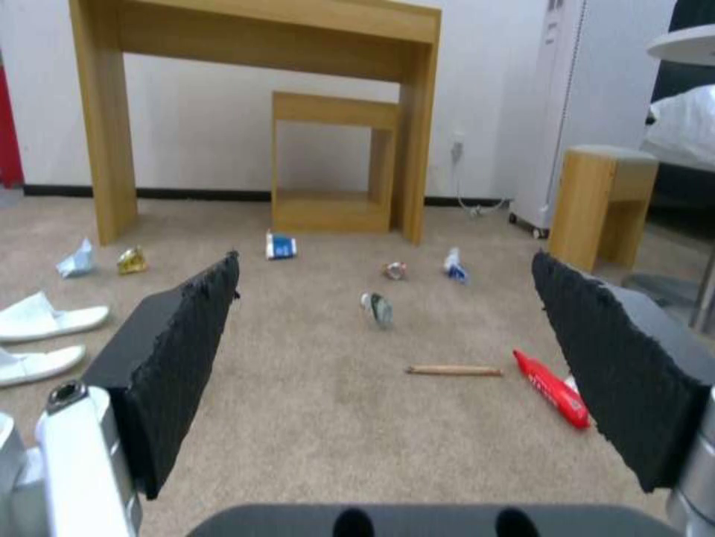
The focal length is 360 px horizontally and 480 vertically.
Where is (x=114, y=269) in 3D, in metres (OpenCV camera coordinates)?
(-0.843, 0.004, 1.231)

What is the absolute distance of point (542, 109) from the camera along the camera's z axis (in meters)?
1.90

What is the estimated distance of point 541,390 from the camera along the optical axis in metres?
0.86

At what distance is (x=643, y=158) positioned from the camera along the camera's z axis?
5.069 ft

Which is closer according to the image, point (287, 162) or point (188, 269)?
point (188, 269)

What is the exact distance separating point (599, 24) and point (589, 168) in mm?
589

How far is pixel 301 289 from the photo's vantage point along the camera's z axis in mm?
1225

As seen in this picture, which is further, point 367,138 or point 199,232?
point 367,138

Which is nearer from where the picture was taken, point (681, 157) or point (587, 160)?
point (587, 160)

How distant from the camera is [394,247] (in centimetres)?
165.0

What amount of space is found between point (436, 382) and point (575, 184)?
1163 mm

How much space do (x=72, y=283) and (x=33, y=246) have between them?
37.4 centimetres

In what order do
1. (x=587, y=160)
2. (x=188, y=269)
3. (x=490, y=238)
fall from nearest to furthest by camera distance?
(x=188, y=269)
(x=587, y=160)
(x=490, y=238)

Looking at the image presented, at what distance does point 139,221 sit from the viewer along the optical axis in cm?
163.8

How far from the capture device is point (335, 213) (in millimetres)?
1728

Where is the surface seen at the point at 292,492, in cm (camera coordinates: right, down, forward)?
(-11.2, 29.0, 61.2)

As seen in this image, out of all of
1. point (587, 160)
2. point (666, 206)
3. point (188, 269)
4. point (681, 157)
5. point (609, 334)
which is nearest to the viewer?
point (609, 334)

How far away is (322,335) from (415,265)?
0.60 meters

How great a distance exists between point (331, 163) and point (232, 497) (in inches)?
66.79

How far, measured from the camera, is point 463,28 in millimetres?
2132

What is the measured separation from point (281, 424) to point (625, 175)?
5.280 ft

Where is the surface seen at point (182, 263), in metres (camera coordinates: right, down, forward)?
(-0.643, -0.012, 1.312)

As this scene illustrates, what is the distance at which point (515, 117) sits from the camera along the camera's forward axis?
7.680ft
